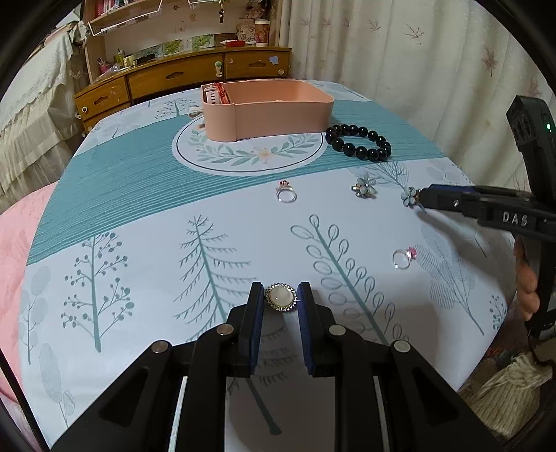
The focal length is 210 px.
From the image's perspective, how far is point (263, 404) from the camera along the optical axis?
3.59 inches

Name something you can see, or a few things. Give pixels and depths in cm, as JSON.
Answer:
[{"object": "pink stone", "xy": [404, 258], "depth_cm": 15.3}, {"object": "pink jewelry box", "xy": [268, 110], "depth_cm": 21.9}, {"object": "round white-stone brooch", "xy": [280, 297], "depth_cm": 12.8}, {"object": "wooden dresser", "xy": [181, 75], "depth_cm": 74.9}]

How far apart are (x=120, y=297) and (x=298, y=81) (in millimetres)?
391

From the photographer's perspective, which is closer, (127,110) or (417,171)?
(417,171)

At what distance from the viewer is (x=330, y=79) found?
694 mm

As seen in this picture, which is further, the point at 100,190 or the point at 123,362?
the point at 100,190

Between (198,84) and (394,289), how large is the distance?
115.6 cm

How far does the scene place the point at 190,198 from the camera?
177 mm

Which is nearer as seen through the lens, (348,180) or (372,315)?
(372,315)

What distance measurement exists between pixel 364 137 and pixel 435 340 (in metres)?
0.28

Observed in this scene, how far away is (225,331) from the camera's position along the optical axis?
0.242ft

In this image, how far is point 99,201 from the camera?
173 mm

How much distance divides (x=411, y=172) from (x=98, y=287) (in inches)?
14.04

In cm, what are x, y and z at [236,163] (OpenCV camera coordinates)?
(-4.2, -7.5, 21.0)

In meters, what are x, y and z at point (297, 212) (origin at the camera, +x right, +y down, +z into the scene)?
(0.017, -0.019, 0.174)

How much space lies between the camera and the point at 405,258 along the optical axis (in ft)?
0.50

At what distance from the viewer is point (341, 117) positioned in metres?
0.31

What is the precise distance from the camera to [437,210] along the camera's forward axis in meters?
0.19
